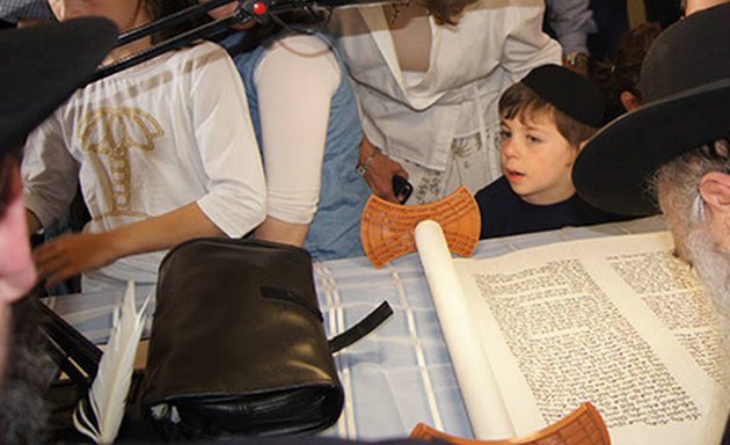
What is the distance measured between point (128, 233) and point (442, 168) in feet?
2.57

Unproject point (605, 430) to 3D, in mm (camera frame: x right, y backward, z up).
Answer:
(281, -882, -243)

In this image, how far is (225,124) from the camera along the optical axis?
1.35 meters

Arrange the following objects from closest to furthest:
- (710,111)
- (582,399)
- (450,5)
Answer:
(710,111)
(582,399)
(450,5)

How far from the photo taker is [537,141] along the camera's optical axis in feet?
5.54

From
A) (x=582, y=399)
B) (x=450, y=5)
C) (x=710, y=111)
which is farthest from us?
(x=450, y=5)

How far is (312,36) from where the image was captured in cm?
144

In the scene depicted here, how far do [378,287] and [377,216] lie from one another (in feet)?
0.44

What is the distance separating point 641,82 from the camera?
884mm

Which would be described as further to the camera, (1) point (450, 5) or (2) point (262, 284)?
(1) point (450, 5)

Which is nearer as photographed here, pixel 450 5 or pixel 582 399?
pixel 582 399

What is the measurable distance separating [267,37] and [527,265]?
638 millimetres

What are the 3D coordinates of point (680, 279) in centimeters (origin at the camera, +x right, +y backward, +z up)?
(52, -125, -10)

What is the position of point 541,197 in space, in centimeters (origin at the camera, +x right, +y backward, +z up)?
(41, -174, 6)

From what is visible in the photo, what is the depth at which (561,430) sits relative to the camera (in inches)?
34.4

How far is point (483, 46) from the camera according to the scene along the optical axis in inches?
67.6

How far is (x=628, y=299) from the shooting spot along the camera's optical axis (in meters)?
1.21

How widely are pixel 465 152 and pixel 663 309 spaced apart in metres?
0.77

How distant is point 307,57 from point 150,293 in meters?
0.52

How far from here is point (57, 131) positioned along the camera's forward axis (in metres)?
1.49

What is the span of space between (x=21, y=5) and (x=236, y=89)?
1.72 feet

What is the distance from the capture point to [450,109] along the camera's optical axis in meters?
1.78

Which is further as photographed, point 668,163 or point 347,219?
point 347,219
